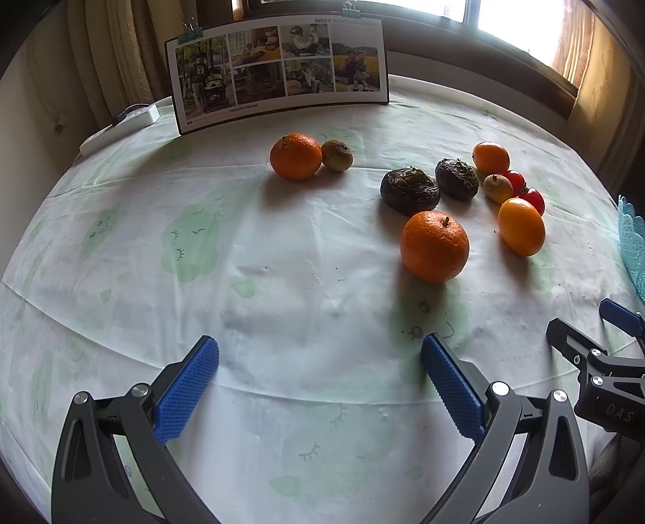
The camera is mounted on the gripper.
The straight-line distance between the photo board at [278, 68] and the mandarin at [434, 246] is twenty-nine centimetres.
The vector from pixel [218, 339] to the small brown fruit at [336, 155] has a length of fifteen centimetres.
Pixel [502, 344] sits eleven centimetres from the camera.
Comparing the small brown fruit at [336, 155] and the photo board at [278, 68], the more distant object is the photo board.
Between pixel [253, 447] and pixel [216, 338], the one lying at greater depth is pixel [216, 338].
